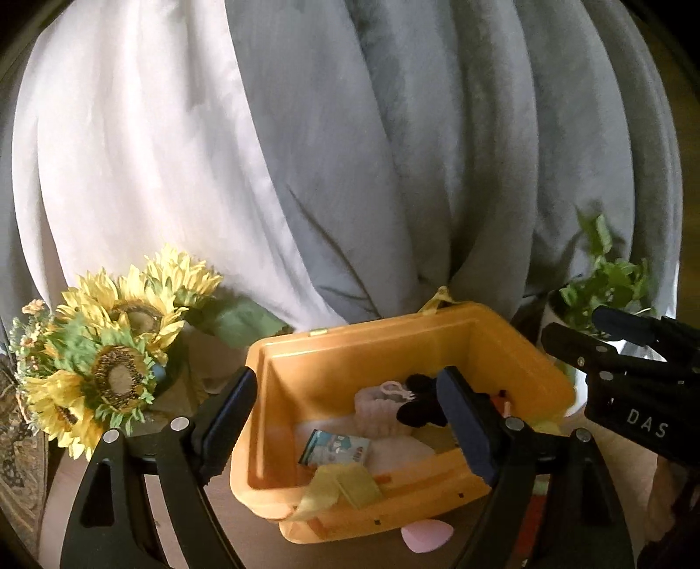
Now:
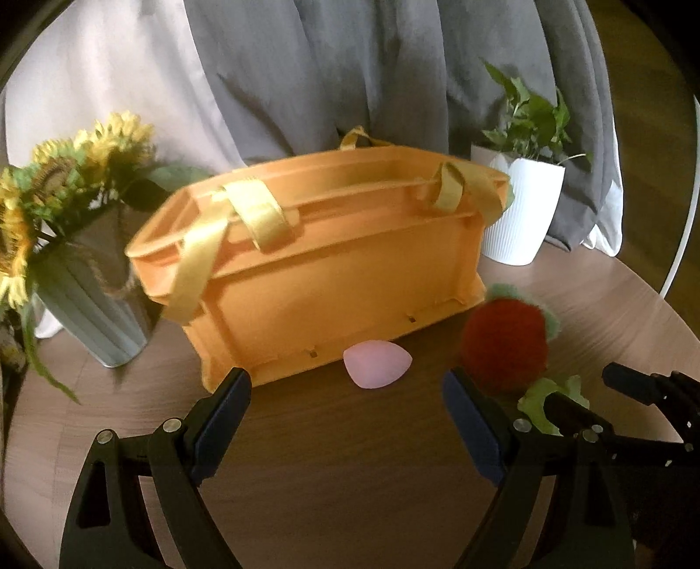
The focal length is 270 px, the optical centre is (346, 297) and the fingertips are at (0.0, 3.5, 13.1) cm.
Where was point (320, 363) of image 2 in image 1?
[382, 529]
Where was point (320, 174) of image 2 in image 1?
[400, 342]
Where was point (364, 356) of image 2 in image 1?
[418, 533]
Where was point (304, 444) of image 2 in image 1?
out of view
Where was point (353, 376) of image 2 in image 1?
[408, 544]
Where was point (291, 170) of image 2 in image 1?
[372, 338]
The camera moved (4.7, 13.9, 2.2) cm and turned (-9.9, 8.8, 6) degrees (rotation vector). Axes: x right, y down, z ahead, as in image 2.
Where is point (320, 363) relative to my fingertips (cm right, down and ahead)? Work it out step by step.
Match in image 1: (382, 529)
Lens distortion: too large to triangulate
Estimated depth ≈ 21.3 cm
Right of the camera ≈ -2.2 cm
Down from the camera ≈ 5.3 cm
From the fingertips = (right, down, depth) − fingertips = (-2.2, 5.3, 21.3) − (0.0, 3.5, 13.1) = (-2.2, 1.8, 8.2) cm
Between the fingers? no
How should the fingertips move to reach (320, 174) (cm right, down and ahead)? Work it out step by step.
Match in image 1: (400, 342)
Lens distortion: too large to triangulate
Estimated depth ≈ 29.5 cm
Right of the camera ≈ -3.2 cm
Down from the camera ≈ -14.5 cm
From the fingertips = (right, down, depth) − fingertips = (-3.2, -14.5, 29.5) − (0.0, 3.5, 13.1) = (-3.2, -18.0, 16.4) cm
Between the fingers? no
